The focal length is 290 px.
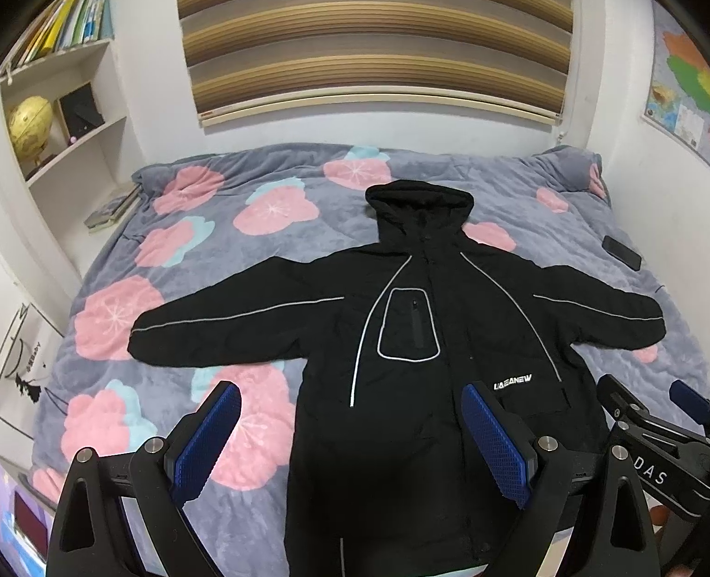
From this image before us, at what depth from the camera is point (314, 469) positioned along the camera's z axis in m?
0.321

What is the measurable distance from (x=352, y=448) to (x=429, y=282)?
350 millimetres

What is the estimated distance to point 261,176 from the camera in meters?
0.884

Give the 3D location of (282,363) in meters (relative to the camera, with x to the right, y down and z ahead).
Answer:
(-0.124, 0.126, 0.462)

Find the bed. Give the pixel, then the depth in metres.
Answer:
[239, 527], 0.268 metres

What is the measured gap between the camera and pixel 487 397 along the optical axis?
3.71 inches

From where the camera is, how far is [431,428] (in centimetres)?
36.3

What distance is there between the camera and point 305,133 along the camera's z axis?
0.899m

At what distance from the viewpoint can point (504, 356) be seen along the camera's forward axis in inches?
17.20

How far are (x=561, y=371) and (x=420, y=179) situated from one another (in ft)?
2.303

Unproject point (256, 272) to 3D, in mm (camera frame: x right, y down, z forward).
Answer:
(-201, -33, 559)

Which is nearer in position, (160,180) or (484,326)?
(484,326)

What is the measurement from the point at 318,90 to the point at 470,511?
1091mm

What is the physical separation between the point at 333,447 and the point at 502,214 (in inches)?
29.47

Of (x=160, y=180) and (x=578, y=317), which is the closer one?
(x=578, y=317)

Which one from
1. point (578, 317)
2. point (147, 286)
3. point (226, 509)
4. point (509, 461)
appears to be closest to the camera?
point (509, 461)

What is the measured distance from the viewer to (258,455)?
348 millimetres

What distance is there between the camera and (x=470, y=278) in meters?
0.563
